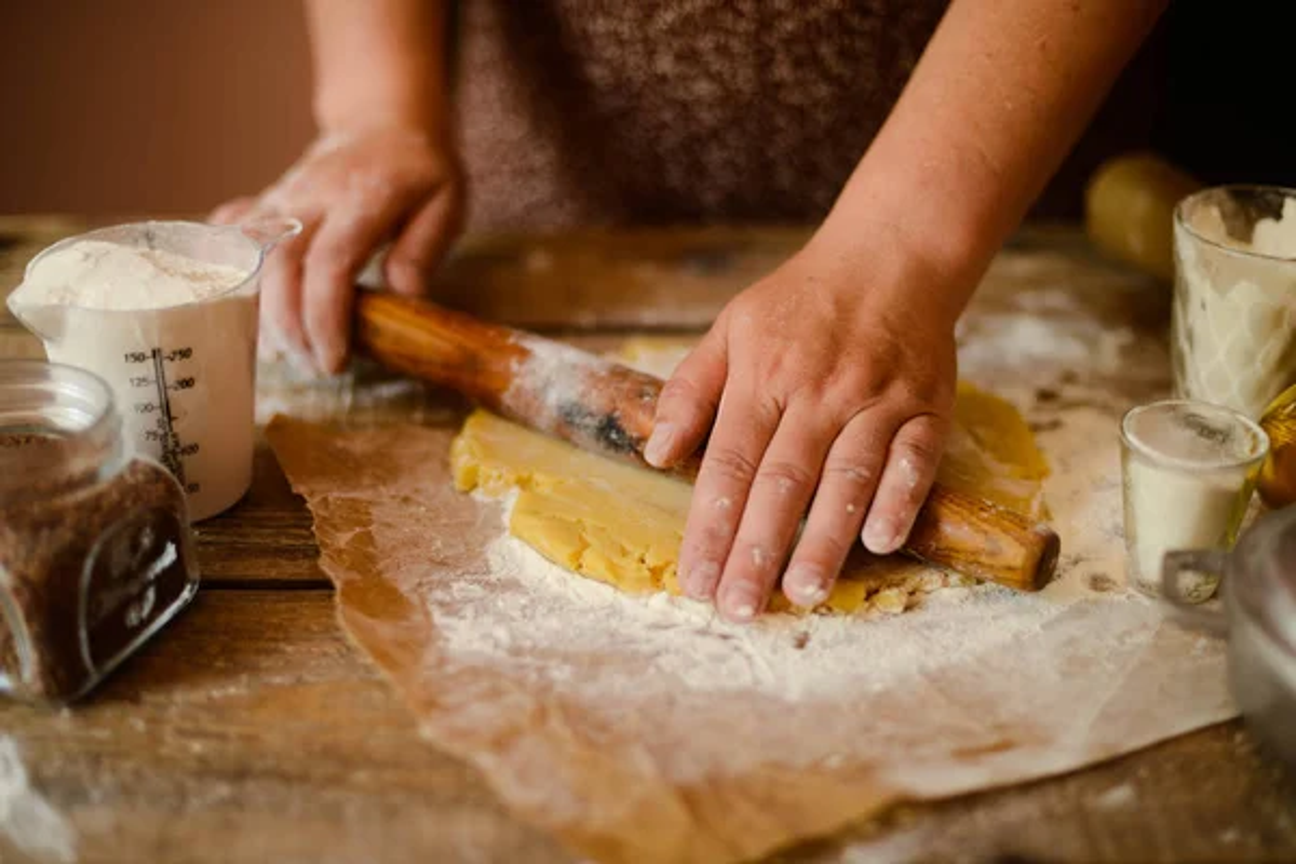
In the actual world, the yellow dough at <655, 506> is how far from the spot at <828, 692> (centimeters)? Just about 14.0 cm.
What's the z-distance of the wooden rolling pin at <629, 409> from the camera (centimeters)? It's 81.5 cm away.
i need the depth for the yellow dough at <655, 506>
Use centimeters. The depth is 81.1 cm.
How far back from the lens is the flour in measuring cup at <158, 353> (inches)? I'd estimate 29.7 in.
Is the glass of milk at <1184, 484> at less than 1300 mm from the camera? yes
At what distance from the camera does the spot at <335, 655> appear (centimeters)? Looks like 72.5 cm.
